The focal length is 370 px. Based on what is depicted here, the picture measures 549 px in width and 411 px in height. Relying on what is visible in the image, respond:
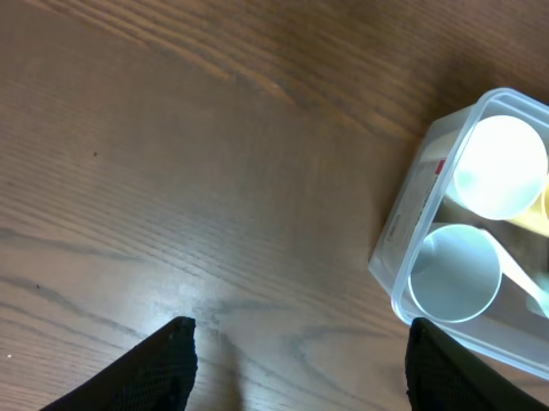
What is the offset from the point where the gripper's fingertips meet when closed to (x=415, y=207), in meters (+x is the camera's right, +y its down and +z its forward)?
(0.107, -0.033, 0.191)

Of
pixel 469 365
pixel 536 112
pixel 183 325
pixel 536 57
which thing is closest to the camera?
pixel 469 365

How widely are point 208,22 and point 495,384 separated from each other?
1.128 ft

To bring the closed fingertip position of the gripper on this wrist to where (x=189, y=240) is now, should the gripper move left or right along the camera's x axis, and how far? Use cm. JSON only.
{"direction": "left", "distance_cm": 8.3}

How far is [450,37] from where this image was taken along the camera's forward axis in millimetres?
343

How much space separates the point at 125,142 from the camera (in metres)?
0.336

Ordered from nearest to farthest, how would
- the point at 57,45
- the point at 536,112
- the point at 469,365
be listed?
the point at 469,365
the point at 536,112
the point at 57,45

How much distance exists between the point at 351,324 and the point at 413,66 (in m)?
0.258

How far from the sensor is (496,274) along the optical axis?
27.8 centimetres

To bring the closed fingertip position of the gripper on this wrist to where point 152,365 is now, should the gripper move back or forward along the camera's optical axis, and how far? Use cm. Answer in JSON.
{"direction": "back", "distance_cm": 2.4}

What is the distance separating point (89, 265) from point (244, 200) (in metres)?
0.151

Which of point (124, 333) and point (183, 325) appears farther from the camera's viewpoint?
point (124, 333)

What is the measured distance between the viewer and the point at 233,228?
0.350 metres

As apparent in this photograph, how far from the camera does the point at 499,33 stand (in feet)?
1.133

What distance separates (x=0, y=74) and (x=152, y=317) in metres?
0.247

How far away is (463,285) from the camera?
0.985ft

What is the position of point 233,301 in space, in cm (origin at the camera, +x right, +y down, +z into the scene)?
(-3.8, 9.2, 35.7)

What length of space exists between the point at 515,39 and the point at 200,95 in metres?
0.307

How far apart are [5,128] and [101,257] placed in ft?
0.445

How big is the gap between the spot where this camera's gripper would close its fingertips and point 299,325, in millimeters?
282

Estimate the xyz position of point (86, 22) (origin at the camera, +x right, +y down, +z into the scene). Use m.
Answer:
(-0.160, -0.156, 0.323)

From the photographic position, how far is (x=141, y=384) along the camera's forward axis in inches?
2.62

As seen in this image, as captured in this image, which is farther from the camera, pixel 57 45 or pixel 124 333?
pixel 124 333

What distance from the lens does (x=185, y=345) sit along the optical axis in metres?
0.091

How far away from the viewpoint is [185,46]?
1.083ft

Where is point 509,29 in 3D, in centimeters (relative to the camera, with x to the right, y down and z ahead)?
(22.8, -17.2, 34.5)

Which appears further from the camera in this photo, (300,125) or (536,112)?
(300,125)
